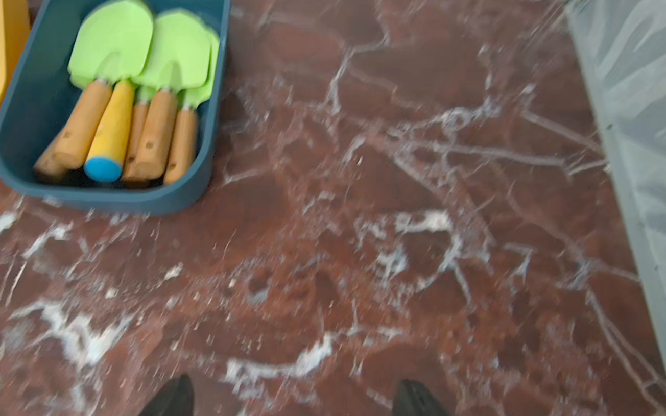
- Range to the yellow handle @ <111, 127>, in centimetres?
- 26.2 cm
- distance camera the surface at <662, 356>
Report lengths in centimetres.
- 32.0 cm
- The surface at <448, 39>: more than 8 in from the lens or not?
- yes
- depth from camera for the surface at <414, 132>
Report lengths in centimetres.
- 36.2 cm
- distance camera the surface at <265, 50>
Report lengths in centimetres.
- 37.3 cm
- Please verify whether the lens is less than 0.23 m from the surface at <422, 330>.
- no
